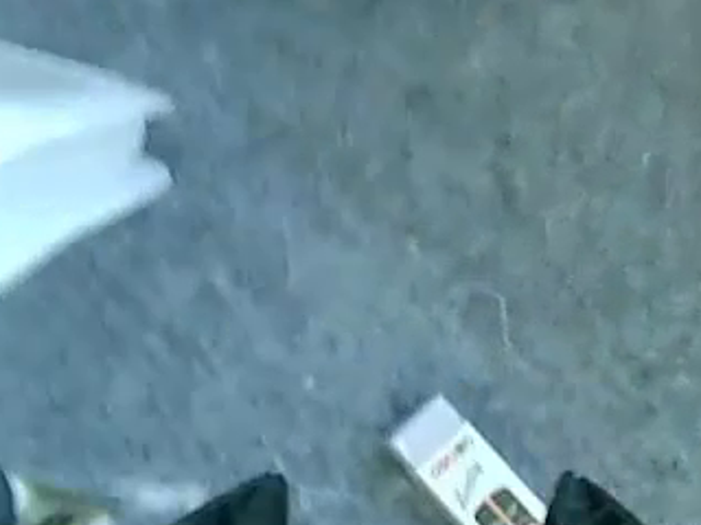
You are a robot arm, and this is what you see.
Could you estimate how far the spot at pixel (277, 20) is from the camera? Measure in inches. Somewhere near 9.4 inches.
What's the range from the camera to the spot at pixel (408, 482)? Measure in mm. 223 millimeters.
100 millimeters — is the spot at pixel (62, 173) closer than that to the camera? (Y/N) N
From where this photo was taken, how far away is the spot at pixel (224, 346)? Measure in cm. 22.4 centimeters or so.
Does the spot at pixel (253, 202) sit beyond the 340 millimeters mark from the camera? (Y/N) N
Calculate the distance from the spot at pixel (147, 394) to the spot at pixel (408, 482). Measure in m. It's about 0.062 meters.
